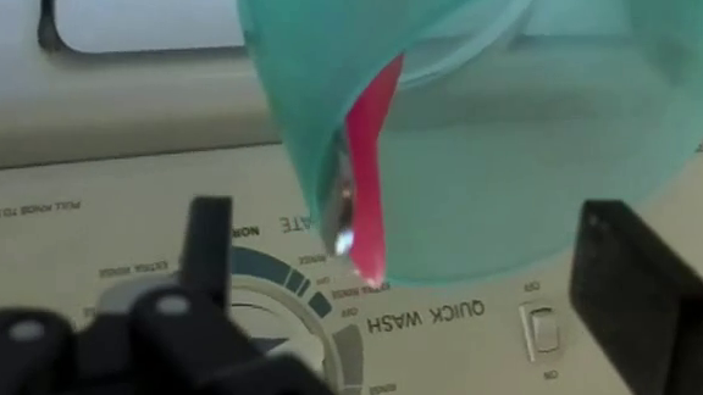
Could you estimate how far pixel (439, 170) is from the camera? 214 mm
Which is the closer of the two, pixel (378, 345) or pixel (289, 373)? pixel (289, 373)
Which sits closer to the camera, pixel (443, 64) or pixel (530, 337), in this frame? pixel (443, 64)
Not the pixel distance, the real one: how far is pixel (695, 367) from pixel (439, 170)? 88 mm
